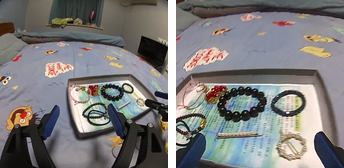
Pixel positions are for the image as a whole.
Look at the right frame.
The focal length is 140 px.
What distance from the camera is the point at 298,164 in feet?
0.464

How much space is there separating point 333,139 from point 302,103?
0.093 m

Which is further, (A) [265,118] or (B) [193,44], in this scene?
(B) [193,44]

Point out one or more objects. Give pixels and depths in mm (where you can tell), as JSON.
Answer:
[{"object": "large black bead bracelet", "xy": [236, 117]}, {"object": "pearl hair pin", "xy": [238, 134], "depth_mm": 187}, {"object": "pearl ring brooch", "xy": [291, 158]}]

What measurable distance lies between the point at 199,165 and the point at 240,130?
83 mm

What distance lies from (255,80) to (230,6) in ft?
3.424

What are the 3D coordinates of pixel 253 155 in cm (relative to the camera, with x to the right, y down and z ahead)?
(-0.9, 9.4, 16.0)

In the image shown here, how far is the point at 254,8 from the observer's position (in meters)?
1.017

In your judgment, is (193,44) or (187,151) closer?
(187,151)

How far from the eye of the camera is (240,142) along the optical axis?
0.590 ft

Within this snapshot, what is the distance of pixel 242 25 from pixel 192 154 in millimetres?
749

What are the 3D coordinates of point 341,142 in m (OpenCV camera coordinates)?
(0.119, 0.081, 0.157)

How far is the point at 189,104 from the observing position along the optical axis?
0.259m

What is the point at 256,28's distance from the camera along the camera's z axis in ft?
2.113

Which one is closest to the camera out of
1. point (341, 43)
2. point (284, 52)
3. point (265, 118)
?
point (265, 118)

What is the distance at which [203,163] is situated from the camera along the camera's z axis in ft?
0.499

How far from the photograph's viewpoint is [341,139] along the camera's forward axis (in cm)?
16.0

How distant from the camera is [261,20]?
78.5cm
